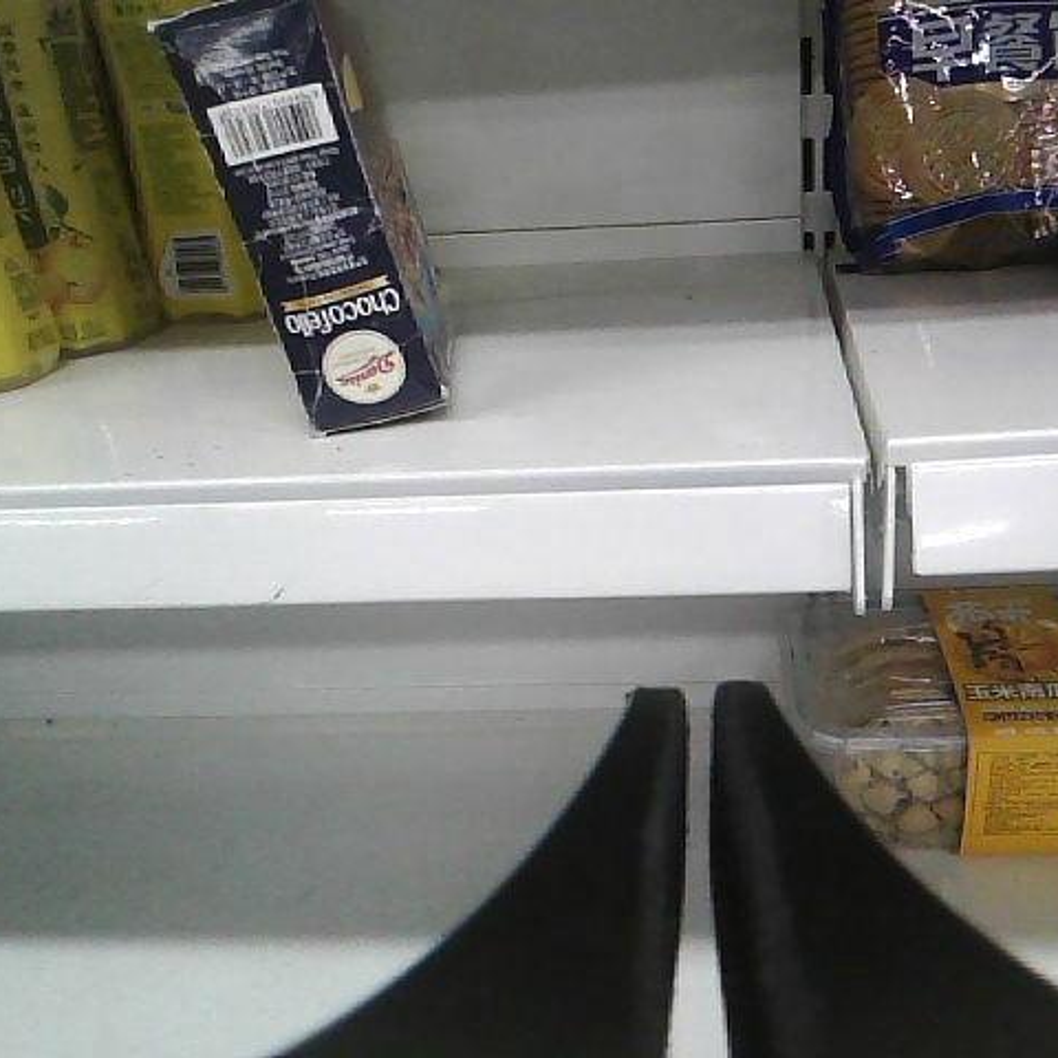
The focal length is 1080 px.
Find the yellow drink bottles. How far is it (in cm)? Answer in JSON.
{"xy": [76, 199], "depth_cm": 44.5}
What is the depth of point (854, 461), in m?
0.287
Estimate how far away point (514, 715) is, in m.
0.729
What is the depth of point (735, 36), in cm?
57.1
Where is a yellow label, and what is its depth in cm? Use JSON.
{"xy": [1023, 730], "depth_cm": 52.4}
